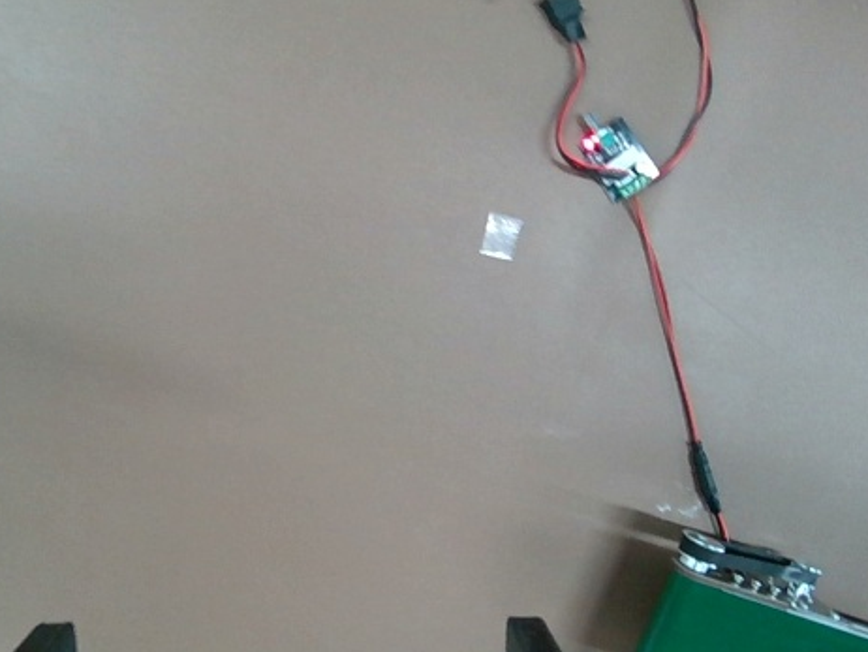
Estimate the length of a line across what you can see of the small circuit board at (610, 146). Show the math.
True span ≈ 6.2 cm
Opposite edges: (590, 117), (639, 190)
Span in pixels = √((639 − 590)² + (190 − 117)²) = 88 px
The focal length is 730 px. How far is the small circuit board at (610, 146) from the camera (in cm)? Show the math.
Distance from the camera = focal length × true span ÷ span in pixels = 730 × 6.2 ÷ 88 = 51.4 cm
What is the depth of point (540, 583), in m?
0.57
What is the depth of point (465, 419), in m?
0.54
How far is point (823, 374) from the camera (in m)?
0.54
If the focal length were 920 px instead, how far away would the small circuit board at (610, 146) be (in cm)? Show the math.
Distance from the camera = focal length × true span ÷ span in pixels = 920 × 6.2 ÷ 88 = 64.8 cm
